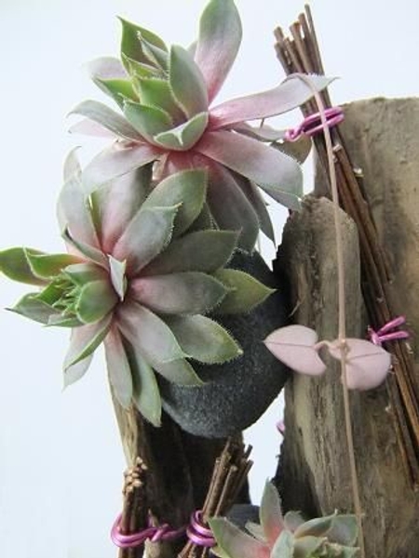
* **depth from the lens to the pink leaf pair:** 32.4 cm
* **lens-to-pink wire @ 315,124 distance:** 33.9 cm
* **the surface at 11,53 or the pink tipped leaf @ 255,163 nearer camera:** The pink tipped leaf @ 255,163
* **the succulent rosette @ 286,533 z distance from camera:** 32.3 cm
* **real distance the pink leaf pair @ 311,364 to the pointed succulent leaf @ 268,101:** 6.9 cm
